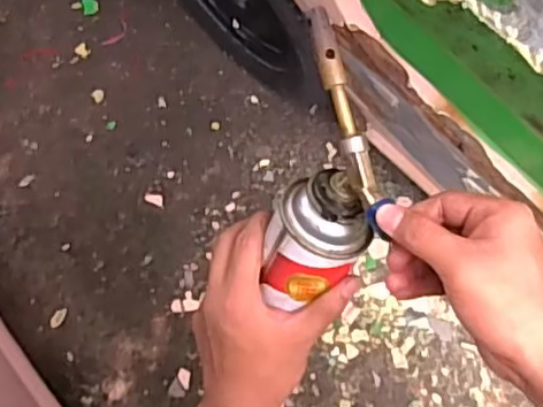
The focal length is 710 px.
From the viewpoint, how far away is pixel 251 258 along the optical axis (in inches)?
19.41

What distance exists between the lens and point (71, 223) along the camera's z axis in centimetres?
142.5

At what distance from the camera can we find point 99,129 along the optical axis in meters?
1.451

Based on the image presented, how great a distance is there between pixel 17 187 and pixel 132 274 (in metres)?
0.295

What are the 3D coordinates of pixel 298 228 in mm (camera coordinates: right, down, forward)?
(18, 14, 462)

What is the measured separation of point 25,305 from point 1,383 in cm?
39.5

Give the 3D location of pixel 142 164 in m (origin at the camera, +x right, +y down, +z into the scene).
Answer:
(-0.257, -0.082, 1.435)

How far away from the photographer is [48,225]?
1.429 m

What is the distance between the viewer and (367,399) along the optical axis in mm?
1336

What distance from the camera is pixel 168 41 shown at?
4.928 feet

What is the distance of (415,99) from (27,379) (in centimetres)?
67.5

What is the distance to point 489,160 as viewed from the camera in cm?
82.3

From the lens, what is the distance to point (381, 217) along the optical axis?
1.367 feet

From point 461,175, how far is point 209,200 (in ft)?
2.032

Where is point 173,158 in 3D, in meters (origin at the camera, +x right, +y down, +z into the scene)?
(-0.197, -0.096, 1.442)

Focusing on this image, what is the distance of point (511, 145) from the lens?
1.260 meters
